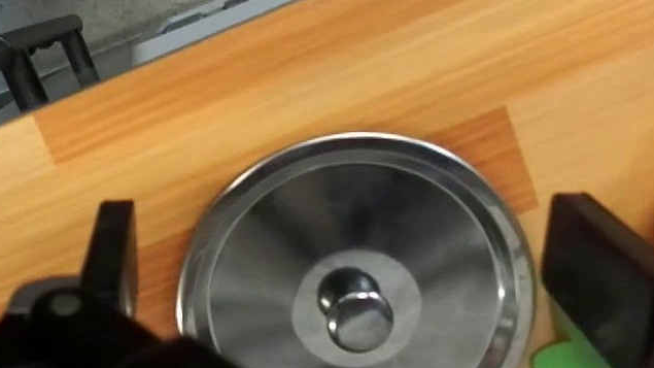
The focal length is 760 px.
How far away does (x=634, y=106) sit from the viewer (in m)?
0.219

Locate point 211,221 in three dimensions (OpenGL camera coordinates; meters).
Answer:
(-0.032, -0.010, -0.207)

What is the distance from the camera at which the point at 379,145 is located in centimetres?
20.8

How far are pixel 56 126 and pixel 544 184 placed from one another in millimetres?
136

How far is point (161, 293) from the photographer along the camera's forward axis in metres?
0.212

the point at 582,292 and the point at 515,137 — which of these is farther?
the point at 515,137

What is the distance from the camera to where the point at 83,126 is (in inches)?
7.83

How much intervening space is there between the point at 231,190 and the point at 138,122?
31 mm

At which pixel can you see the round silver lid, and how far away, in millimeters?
(299, 212), 210 millimeters

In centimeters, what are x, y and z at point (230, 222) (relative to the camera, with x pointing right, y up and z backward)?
(-2.7, -1.1, -20.8)

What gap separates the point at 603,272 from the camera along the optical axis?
0.456 ft

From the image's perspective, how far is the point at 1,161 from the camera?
0.649 feet

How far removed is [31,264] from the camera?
205 millimetres

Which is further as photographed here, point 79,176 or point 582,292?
point 79,176

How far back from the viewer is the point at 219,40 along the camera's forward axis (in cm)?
19.8

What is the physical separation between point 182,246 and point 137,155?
1.14 inches

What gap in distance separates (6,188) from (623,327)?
153mm
